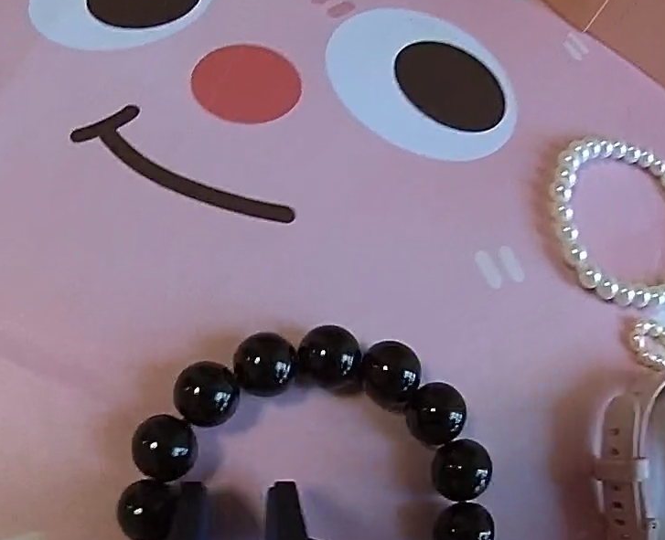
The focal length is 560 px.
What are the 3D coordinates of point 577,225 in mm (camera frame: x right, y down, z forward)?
(82, -17, 176)

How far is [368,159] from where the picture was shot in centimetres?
16.7

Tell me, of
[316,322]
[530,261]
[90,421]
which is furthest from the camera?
[530,261]

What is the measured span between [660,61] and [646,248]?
3.93 inches

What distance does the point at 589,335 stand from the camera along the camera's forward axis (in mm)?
162

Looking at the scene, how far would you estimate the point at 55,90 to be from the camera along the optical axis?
157mm

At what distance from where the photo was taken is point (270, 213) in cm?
15.4

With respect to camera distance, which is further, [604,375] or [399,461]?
[604,375]

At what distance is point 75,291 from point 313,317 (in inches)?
2.45

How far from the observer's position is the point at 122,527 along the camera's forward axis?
0.109 metres

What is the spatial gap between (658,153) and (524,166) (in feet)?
0.253

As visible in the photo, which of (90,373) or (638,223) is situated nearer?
(90,373)

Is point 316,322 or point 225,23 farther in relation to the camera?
point 225,23

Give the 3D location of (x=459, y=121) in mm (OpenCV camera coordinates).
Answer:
(43, -50, 181)

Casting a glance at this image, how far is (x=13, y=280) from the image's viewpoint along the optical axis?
5.20 inches

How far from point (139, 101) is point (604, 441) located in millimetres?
170

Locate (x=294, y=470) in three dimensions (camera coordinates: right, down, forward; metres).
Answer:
(-0.008, 0.048, 0.129)

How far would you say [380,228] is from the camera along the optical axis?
6.26 inches

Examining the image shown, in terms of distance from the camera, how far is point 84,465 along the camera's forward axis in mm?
119

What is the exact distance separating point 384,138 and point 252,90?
0.141 ft

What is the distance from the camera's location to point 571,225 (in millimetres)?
168

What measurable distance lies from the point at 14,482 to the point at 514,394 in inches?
5.29

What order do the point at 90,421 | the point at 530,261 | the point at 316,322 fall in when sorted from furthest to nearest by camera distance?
the point at 530,261 > the point at 316,322 > the point at 90,421
